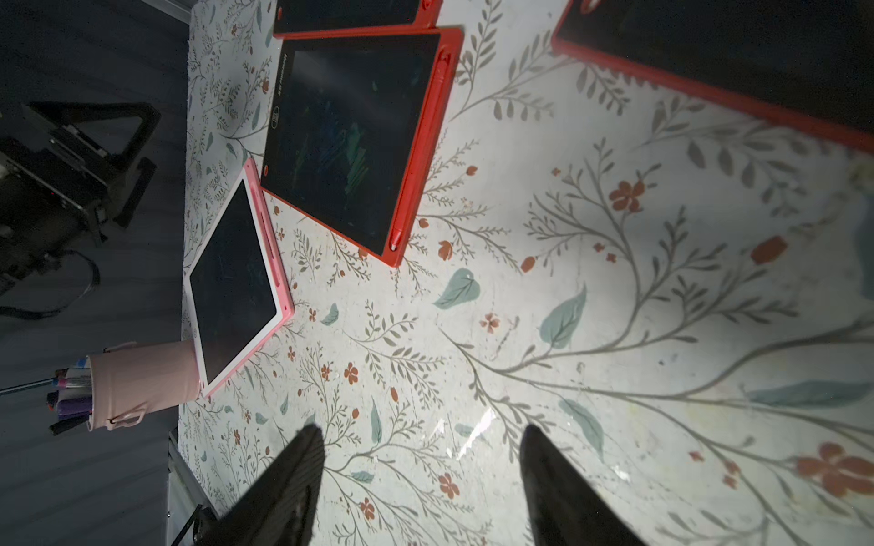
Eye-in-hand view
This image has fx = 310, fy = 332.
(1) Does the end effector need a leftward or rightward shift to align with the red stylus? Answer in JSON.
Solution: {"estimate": "left"}
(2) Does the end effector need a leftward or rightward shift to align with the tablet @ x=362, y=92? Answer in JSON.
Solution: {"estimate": "left"}
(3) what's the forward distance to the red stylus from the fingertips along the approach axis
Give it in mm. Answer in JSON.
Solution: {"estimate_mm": 136}
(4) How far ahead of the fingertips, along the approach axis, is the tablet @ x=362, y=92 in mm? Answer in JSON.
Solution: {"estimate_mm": 199}
